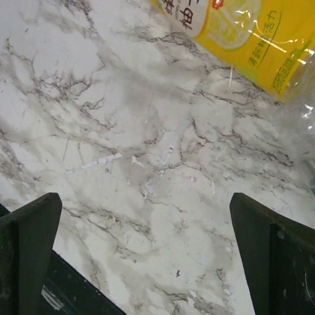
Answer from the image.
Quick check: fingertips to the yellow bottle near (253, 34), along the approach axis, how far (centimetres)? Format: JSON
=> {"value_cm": 10.2}
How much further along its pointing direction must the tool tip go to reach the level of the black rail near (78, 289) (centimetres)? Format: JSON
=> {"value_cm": 3.6}
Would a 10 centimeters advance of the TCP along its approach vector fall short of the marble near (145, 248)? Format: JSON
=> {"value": false}
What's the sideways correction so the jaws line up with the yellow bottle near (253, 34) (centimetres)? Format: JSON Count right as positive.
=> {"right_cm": 7.1}
